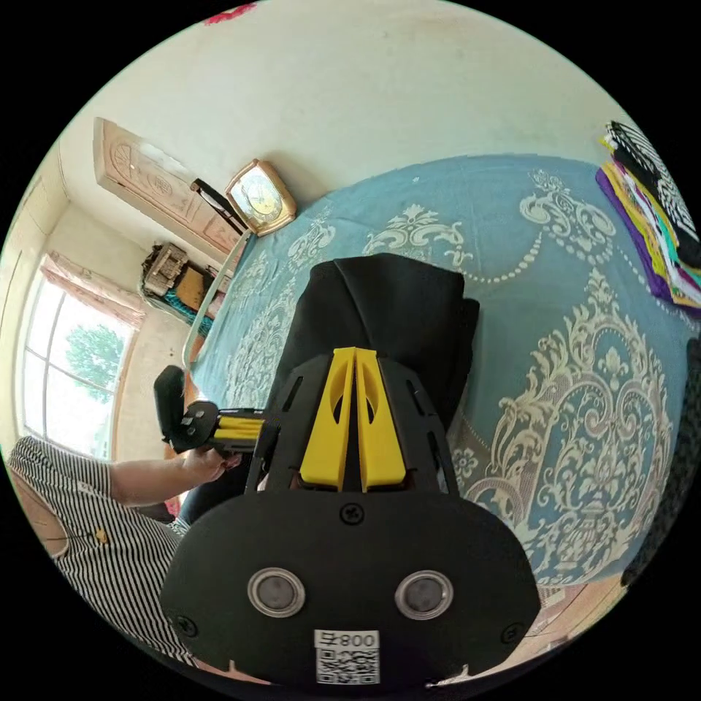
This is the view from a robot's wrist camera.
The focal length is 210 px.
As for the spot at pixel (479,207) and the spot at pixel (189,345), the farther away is the spot at pixel (189,345).
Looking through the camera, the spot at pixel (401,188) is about 512 mm away.
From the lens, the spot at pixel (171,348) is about 2369 mm away.
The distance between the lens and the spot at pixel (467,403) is 260 mm.
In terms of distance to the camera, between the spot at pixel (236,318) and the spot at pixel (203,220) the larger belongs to the spot at pixel (203,220).
